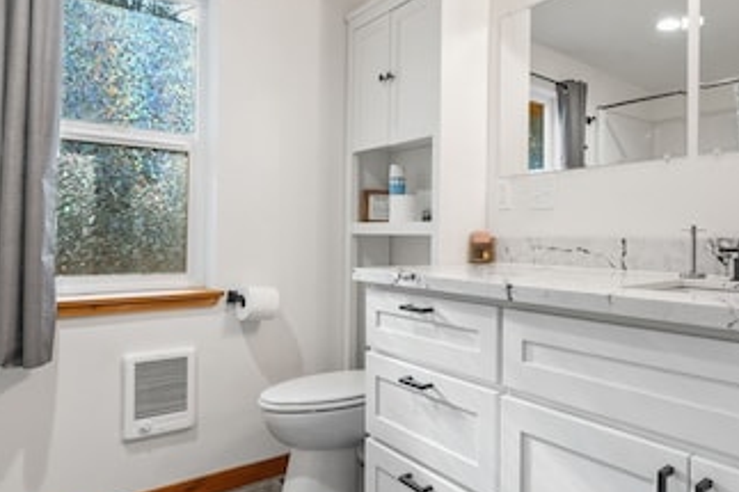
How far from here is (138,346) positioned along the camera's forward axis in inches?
89.4

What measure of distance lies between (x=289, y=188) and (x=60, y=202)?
31.6 inches

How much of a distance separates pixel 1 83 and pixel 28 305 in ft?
2.26

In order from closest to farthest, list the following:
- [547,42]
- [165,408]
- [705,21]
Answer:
[705,21] → [547,42] → [165,408]

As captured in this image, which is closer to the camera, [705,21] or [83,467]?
[705,21]

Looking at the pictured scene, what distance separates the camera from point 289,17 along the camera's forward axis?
2551mm

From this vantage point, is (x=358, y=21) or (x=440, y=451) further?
(x=358, y=21)

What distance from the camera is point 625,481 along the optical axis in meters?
0.92

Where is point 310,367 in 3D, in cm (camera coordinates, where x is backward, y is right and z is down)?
(-261, -23, 55)

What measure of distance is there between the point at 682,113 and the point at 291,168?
1.69m

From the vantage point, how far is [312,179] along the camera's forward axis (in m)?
2.62

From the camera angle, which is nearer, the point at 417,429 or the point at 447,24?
the point at 417,429

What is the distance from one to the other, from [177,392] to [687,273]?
193 centimetres

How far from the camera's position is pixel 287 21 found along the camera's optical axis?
100 inches

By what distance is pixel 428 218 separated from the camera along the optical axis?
2.43 m

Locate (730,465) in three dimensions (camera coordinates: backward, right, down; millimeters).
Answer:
(-754, 579, 355)

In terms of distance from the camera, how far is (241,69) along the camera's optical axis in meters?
2.46

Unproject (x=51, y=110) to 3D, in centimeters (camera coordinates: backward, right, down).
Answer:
(-204, -97, -44)

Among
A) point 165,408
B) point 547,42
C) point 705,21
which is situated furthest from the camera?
point 165,408

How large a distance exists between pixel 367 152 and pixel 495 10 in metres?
0.89

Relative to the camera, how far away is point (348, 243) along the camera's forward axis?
2655 millimetres

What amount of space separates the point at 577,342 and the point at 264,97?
190 cm

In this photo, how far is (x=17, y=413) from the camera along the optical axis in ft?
6.89
